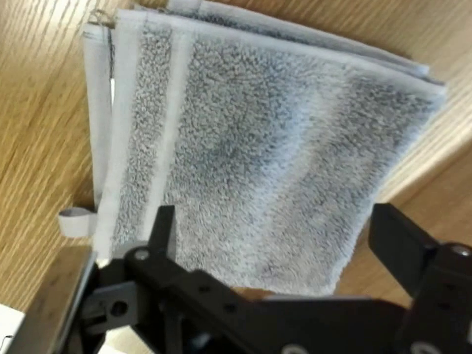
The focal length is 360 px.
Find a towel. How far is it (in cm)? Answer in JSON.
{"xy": [267, 122], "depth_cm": 20.0}
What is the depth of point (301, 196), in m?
0.223
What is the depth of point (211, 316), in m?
0.082
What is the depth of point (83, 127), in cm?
21.7
